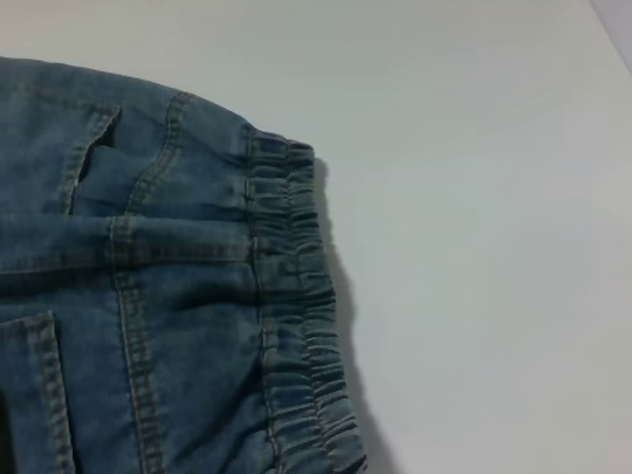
At which pixel can you see the waistband, and how far away, in cm? Answer in JSON. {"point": [295, 332], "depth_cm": 42.8}
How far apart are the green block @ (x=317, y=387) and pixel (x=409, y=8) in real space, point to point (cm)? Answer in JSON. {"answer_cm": null}
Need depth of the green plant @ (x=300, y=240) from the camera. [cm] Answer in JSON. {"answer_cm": null}
